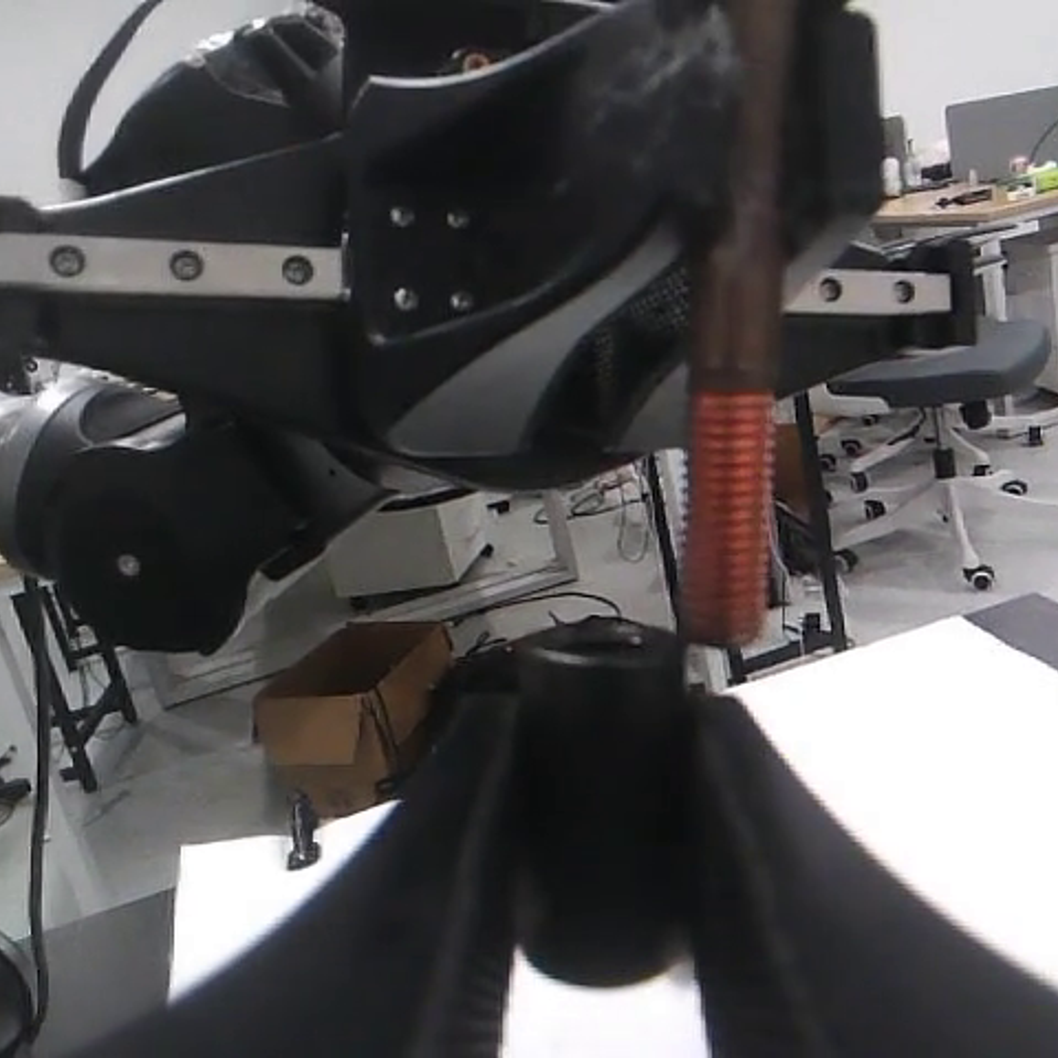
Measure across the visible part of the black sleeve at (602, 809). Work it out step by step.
Physical span ≈ 3.5 cm
Edge pixels: (602, 620), (602, 986)
Span in pixels = 986 − 620 = 366 px
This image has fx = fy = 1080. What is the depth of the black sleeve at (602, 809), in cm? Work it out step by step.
Depth = focal length × physical span ÷ span in pixels = 1080 × 3.5 ÷ 366 = 10.3 cm
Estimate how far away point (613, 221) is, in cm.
11.9
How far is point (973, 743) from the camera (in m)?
0.693
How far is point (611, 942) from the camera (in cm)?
10.4
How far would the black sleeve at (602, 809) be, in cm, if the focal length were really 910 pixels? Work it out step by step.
Depth = focal length × physical span ÷ span in pixels = 910 × 3.5 ÷ 366 = 8.7 cm
